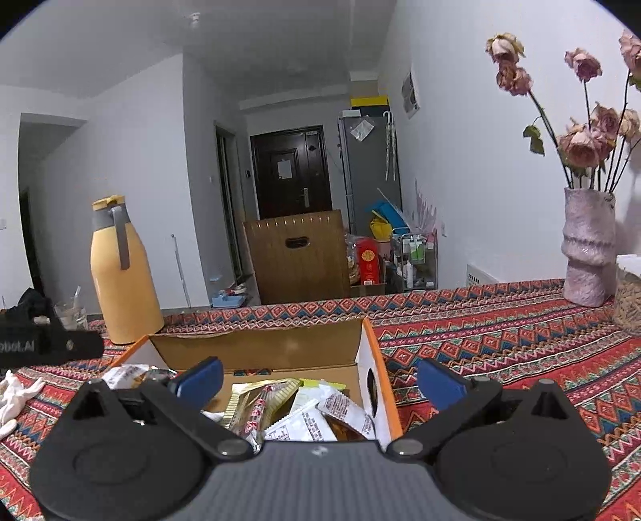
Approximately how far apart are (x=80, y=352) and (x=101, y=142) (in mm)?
3512

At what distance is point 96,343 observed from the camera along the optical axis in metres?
0.149

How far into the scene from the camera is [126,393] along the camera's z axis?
0.249 feet

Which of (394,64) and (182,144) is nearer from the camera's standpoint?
(394,64)

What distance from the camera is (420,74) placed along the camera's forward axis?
5.041ft

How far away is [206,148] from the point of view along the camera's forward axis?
111.64 inches

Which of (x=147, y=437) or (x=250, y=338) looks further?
(x=250, y=338)

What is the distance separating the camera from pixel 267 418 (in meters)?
0.272

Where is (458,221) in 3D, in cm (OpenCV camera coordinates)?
(75.6, -37.8, 149.9)

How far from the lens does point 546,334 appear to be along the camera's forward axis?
1.251 ft

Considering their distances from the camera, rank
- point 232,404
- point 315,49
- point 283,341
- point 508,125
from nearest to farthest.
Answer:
point 232,404 → point 283,341 → point 508,125 → point 315,49

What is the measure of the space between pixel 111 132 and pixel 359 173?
273.3 centimetres

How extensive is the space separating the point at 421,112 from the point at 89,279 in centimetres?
378.5

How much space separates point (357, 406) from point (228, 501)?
231 millimetres

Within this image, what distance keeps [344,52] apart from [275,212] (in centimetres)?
277.4

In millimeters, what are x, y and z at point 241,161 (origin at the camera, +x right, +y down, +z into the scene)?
(-1184, -1883, 4007)

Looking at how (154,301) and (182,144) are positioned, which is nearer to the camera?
(154,301)

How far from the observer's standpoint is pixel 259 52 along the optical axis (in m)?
2.457

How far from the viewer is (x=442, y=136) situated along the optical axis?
4.907 ft

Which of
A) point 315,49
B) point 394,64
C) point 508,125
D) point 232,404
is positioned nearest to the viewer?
point 232,404

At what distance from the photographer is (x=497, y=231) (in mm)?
1077

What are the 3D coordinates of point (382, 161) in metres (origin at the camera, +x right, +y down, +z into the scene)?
(0.618, -1.295, 2.781)

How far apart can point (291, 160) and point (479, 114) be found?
3.918 m
